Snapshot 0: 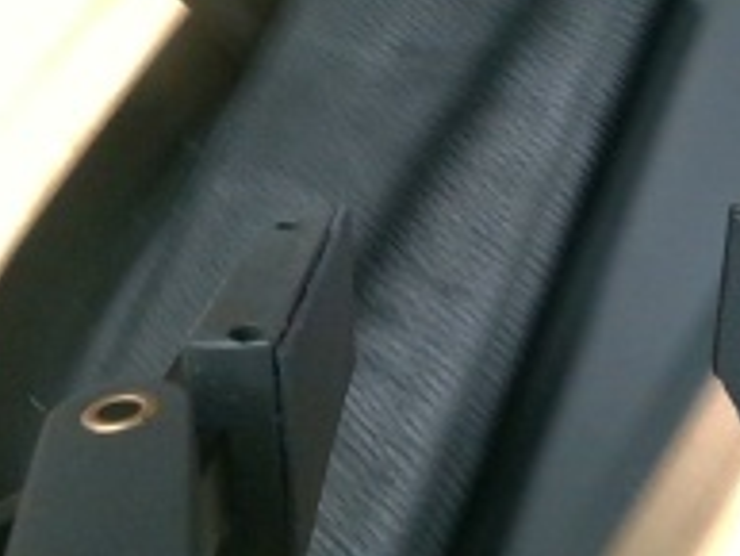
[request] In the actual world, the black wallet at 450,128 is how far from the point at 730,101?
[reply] 6.7 cm
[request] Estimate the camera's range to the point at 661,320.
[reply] 17.9 cm
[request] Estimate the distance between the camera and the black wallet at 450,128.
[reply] 18.7 cm
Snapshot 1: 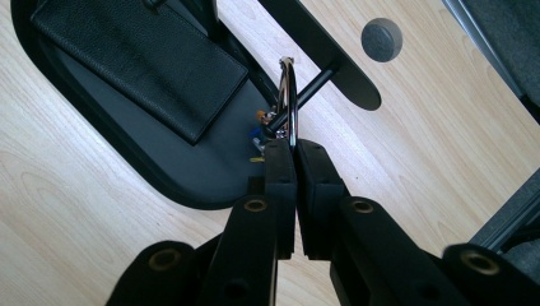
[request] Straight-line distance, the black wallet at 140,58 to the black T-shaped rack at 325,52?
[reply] 23.4 cm
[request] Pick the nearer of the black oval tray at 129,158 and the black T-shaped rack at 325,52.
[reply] the black T-shaped rack
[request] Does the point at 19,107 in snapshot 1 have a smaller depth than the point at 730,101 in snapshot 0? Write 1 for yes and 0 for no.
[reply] 0
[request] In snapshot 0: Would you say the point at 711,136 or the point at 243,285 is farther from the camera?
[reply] the point at 711,136
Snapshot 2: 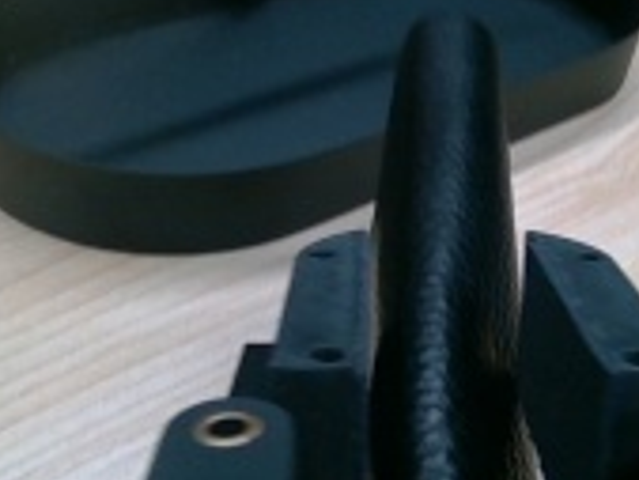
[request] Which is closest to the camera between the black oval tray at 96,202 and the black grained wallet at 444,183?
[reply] the black grained wallet
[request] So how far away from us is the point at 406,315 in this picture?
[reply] 11.1 cm
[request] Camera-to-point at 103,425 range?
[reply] 20.0 cm
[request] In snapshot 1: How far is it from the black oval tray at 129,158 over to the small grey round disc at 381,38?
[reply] 30.5 cm
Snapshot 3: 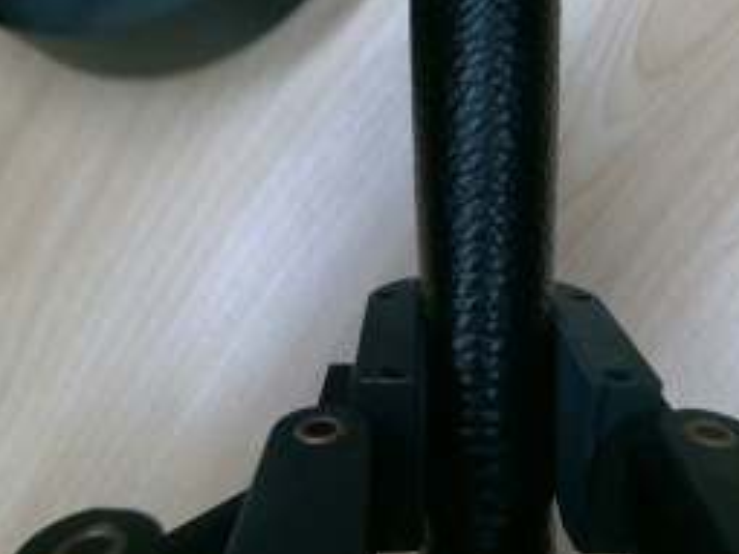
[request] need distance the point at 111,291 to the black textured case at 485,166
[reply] 15.4 cm
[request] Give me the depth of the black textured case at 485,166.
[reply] 8.6 cm
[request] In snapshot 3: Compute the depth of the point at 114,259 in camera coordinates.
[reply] 20.5 cm
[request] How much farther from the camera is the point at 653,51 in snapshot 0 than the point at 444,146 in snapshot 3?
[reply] 10.0 cm
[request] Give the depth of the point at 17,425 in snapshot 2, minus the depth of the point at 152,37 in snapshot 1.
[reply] -8.4 cm
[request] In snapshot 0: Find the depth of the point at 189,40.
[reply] 21.3 cm
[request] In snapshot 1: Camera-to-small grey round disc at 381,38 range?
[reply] 31.3 cm
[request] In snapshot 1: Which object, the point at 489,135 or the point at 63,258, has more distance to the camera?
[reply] the point at 489,135
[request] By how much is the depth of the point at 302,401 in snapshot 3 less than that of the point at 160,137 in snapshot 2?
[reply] 11.2 cm
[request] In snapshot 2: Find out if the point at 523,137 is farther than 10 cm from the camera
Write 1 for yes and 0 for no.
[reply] 1
